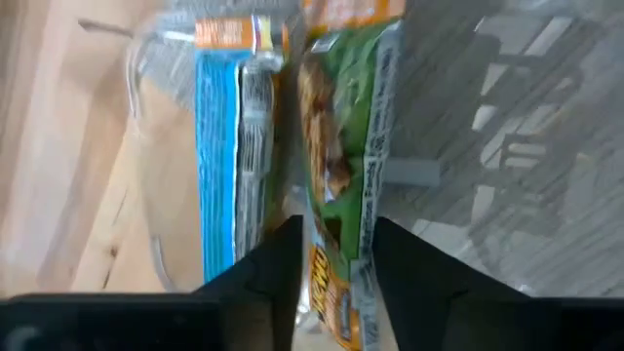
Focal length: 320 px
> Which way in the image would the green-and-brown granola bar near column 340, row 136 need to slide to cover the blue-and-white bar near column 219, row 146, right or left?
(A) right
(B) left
B
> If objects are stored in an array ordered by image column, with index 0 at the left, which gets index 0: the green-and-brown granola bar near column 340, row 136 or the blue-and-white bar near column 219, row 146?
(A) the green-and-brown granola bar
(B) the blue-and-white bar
B
